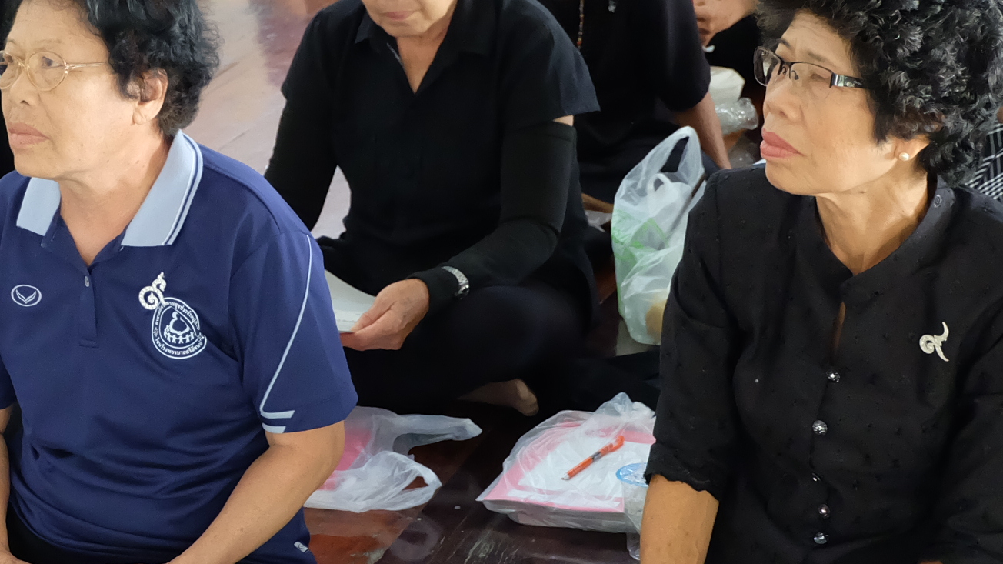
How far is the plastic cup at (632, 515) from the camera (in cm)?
317.4
